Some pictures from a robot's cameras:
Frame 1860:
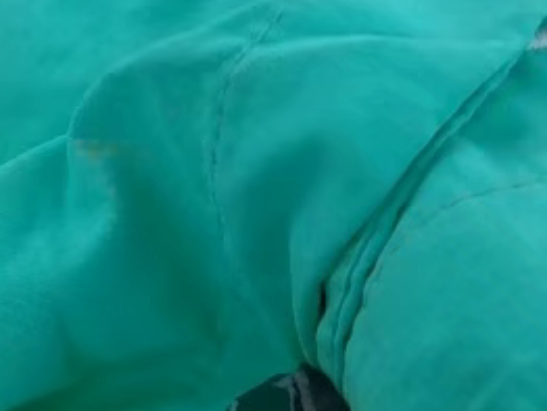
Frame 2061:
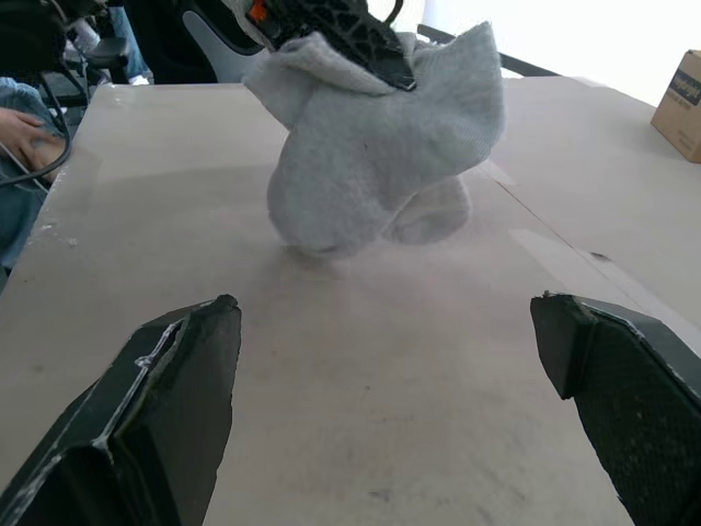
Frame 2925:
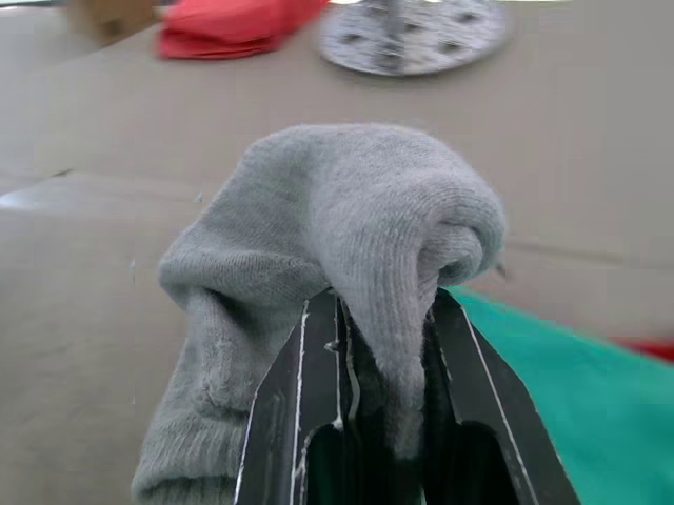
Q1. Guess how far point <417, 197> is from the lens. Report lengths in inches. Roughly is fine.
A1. Depth: 3 inches.

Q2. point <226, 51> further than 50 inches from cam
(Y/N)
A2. N.

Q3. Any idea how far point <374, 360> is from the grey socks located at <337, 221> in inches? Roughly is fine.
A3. Roughly 1 inch.

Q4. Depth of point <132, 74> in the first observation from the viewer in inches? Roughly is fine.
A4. The depth is 4 inches.

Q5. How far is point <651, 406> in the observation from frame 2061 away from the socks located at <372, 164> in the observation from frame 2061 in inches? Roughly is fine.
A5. Straight line: 7 inches.

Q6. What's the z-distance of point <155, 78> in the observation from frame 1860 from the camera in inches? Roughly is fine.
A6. I'd estimate 4 inches.

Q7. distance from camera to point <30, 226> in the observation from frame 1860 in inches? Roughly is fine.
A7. Around 4 inches.

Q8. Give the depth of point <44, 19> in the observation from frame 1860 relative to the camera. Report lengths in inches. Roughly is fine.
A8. 5 inches, roughly.

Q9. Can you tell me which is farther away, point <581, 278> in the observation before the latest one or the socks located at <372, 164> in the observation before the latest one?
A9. point <581, 278> in the observation before the latest one

